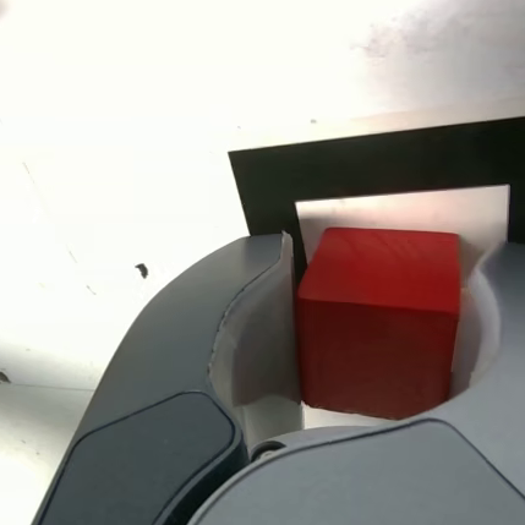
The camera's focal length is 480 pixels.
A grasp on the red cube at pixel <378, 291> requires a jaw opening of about 3.9cm.
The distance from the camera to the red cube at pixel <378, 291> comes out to 12.1cm.
